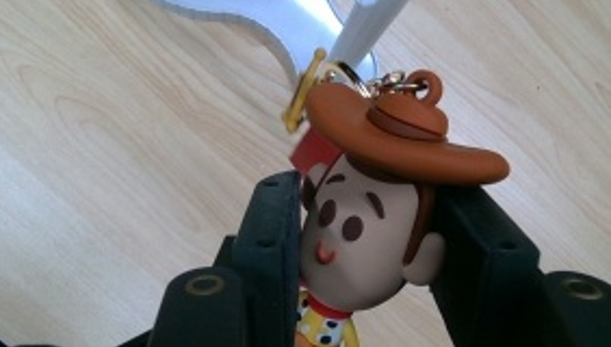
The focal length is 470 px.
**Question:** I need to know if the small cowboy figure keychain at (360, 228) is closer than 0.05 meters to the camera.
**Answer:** No.

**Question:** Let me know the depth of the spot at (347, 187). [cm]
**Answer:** 9.7 centimeters or so.

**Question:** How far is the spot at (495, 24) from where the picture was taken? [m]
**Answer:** About 0.361 meters.

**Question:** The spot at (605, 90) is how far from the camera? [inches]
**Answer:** The depth is 14.6 inches.

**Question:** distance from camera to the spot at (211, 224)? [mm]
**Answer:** Maybe 326 millimeters.

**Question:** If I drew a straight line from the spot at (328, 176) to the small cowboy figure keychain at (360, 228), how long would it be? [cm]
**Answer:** Approximately 1.5 centimeters.

